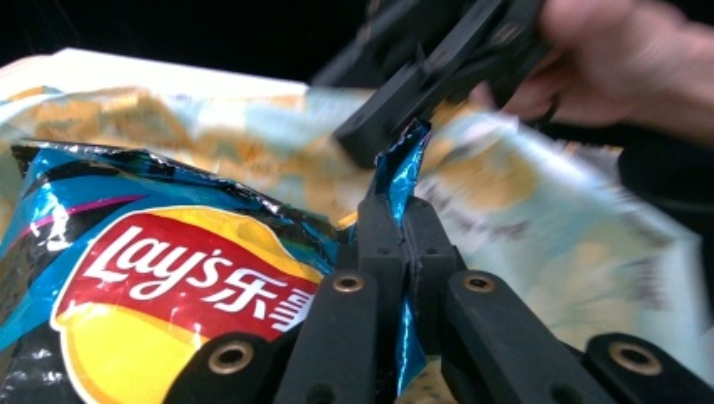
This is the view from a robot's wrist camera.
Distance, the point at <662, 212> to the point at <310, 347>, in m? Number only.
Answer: 0.307
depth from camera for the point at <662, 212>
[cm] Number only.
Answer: 26.2
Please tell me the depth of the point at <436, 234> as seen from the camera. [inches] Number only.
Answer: 3.6
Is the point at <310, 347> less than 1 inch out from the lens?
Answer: No
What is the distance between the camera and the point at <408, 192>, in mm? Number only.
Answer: 119
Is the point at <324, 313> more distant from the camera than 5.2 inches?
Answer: No
